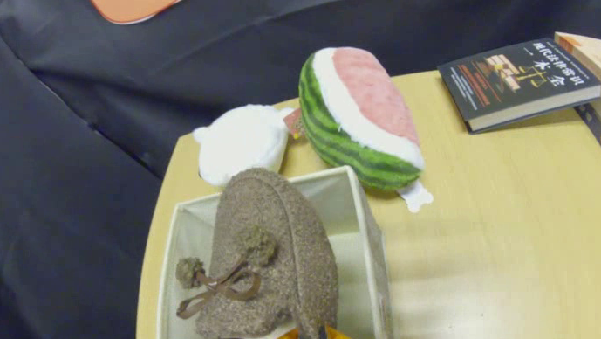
Depth to the brown shoe at <273, 254>, please. [centimeters] Roughly is fine. Don't use digits.
=> fourteen centimetres
What's the distance between the worktop at <542, 254> and the brown shoe at <273, 254> (centimeters)? Roughly is fine. Don't use digits.
=> thirty-three centimetres
i need the depth for the point at <356, 238>
[centimeters] Roughly is fine. Don't use digits.
=> thirty-five centimetres
Please tell me the depth of the worktop at <542, 254> as seen from the camera. [centimeters] Roughly is fine. Don't use digits.
=> twenty-four centimetres
Give me the depth of the point at <439, 47>. [centimeters] Roughly is fine. Don't use digits.
=> fifty-six centimetres
